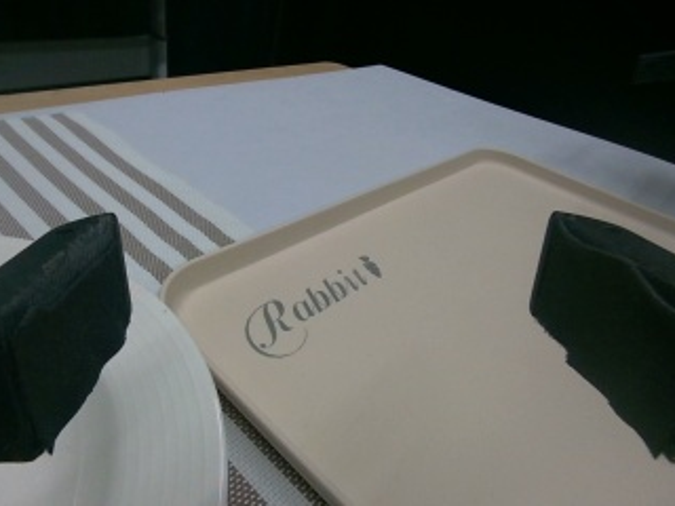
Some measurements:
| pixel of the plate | (138, 420) |
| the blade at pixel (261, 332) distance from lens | Can't see any blade. |
